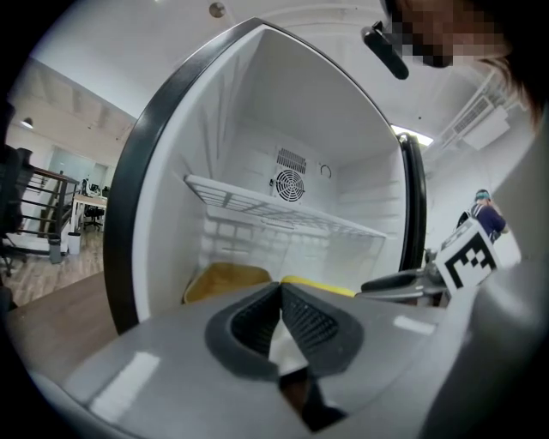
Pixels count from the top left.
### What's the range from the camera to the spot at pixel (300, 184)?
34.5 centimetres

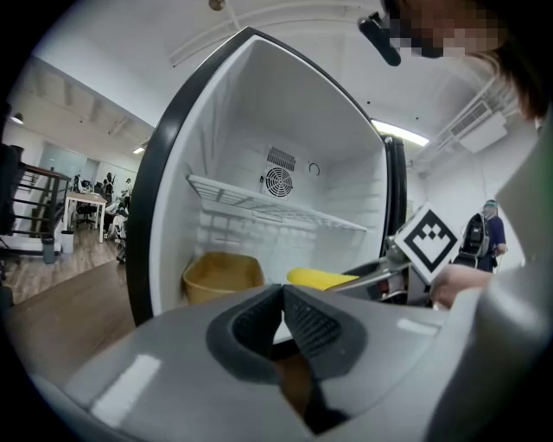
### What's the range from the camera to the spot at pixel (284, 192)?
36.9 centimetres

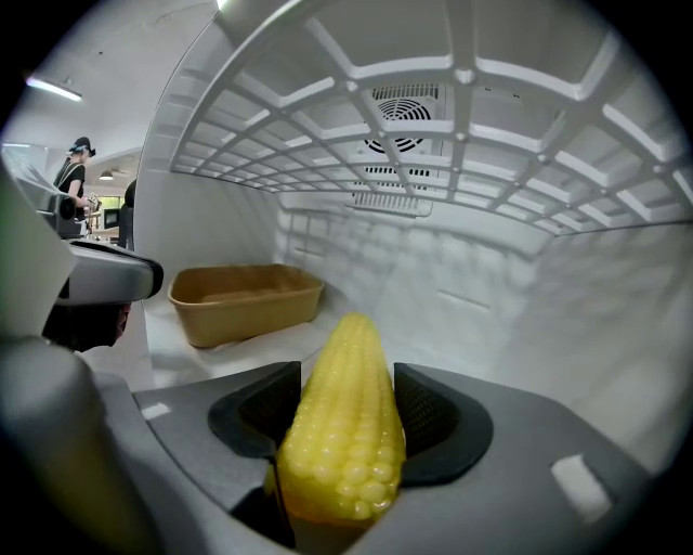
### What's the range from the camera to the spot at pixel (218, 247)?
19.4 centimetres

